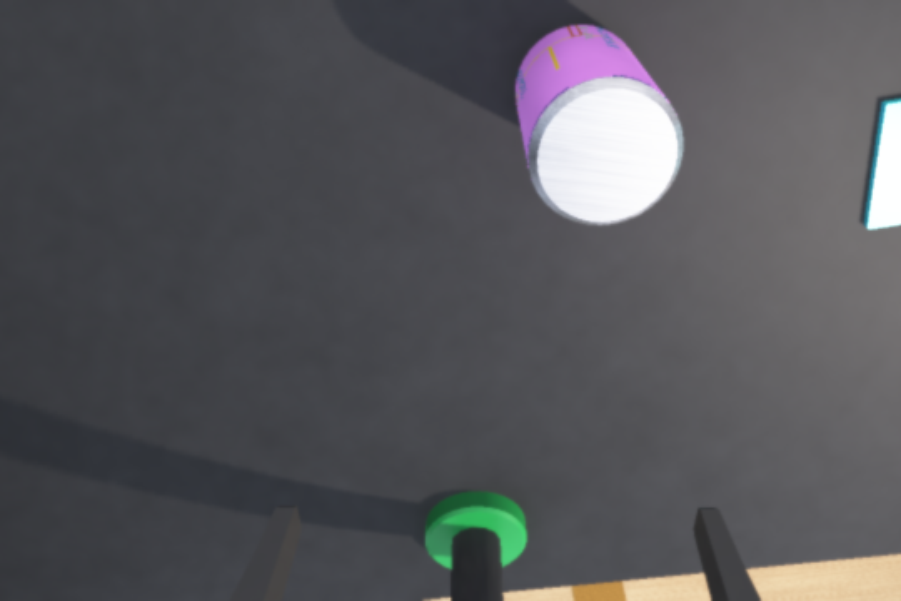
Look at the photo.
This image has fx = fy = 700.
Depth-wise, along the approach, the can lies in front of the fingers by 23.4 centimeters.
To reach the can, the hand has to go right.
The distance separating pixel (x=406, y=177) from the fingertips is 35.6 centimeters.
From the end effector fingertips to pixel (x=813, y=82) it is 40.0 centimeters.
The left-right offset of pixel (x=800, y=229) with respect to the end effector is 20.4 centimeters right.
